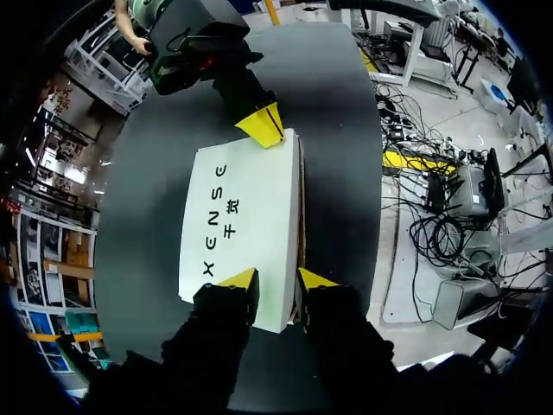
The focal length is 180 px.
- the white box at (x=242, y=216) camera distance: 6.9in
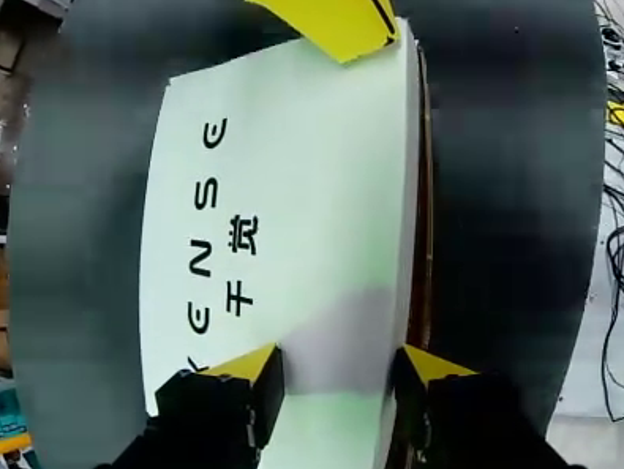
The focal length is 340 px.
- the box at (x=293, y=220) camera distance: 4.2in
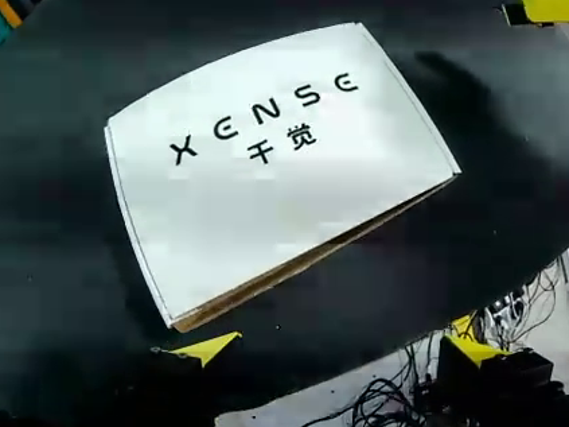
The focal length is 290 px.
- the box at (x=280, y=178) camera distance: 6.2in
